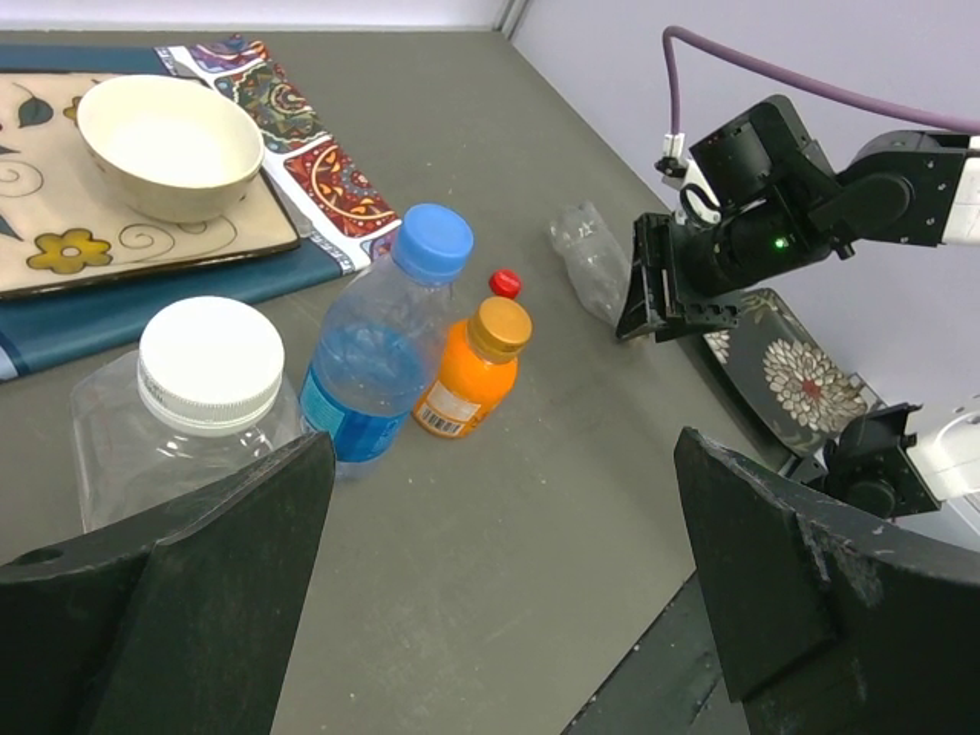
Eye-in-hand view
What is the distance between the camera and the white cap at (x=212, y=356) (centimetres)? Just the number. 17.3
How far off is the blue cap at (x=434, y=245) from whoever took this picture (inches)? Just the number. 9.9
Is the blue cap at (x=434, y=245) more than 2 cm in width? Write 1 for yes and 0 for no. 1
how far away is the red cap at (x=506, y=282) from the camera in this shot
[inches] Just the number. 22.6
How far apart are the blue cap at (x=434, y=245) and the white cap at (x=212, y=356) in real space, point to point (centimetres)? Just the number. 10.8
